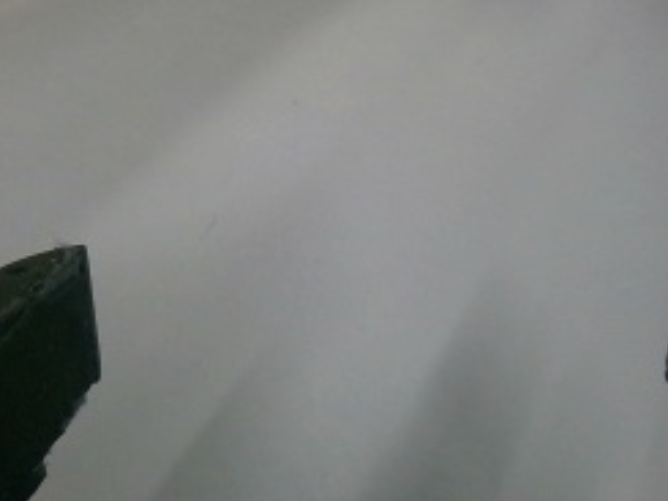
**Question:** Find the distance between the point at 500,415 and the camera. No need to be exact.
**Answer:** Around 6 inches.

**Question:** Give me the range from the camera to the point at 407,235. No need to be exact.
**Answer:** It's roughly 7 inches from the lens.

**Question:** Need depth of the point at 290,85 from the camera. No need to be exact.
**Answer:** Depth: 8 inches.

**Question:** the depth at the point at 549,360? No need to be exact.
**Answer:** About 6 inches.

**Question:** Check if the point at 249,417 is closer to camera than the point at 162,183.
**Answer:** Yes

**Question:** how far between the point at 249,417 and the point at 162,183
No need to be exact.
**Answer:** Around 3 inches.

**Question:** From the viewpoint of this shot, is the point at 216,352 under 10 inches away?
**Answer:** Yes

